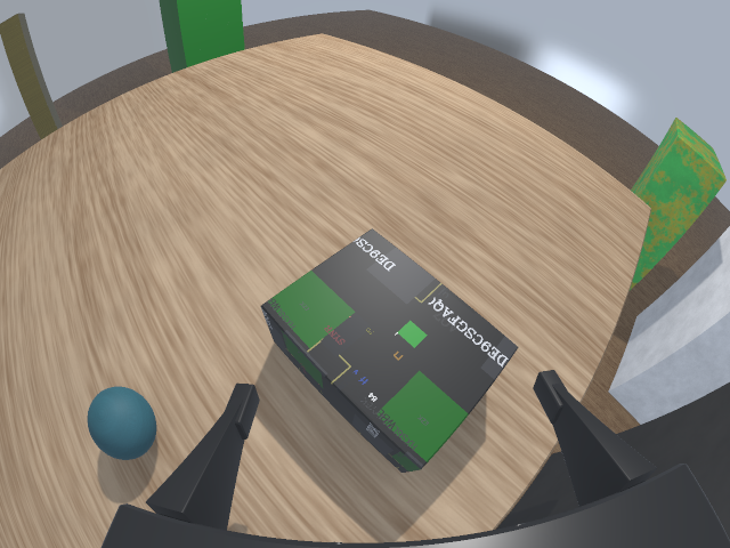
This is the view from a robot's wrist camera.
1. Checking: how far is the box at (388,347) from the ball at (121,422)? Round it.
Close to 13 centimeters.
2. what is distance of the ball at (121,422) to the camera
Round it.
About 11 centimeters from the camera.
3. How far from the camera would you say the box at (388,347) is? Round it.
About 15 centimeters.
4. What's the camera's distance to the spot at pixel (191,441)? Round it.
About 15 centimeters.
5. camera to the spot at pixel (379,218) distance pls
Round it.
25 centimeters.
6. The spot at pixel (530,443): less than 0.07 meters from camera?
nope
